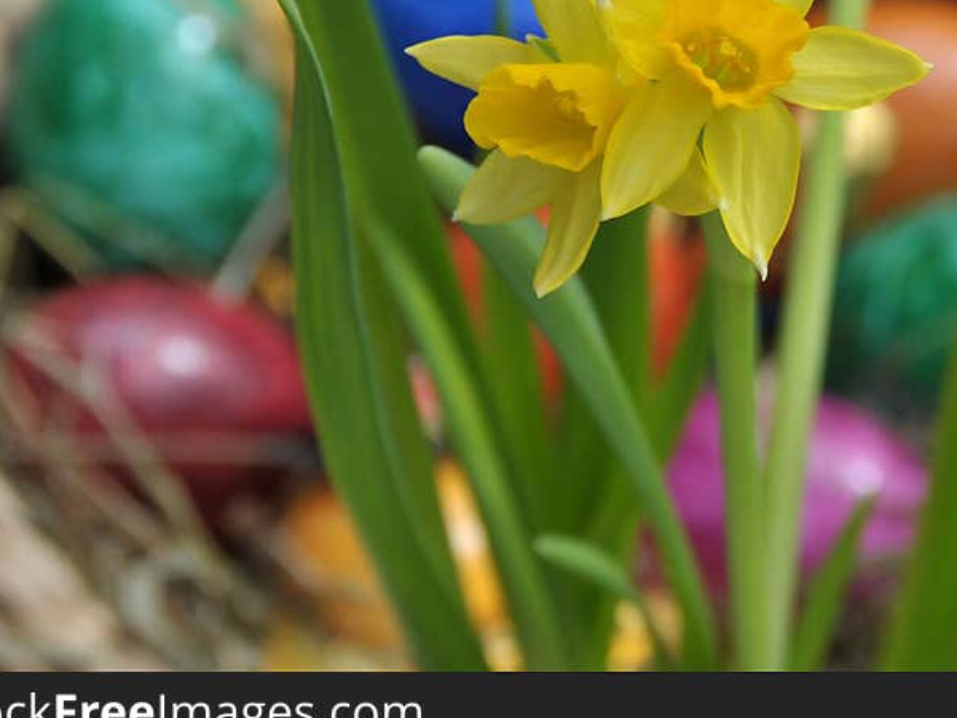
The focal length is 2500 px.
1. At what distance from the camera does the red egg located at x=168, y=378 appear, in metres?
0.45
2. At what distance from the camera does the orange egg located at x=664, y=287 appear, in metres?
0.47
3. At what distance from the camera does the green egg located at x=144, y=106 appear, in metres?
0.48
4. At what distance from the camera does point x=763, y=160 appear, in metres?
0.25
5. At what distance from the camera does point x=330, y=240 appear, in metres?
0.27
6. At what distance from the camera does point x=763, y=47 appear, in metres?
0.25
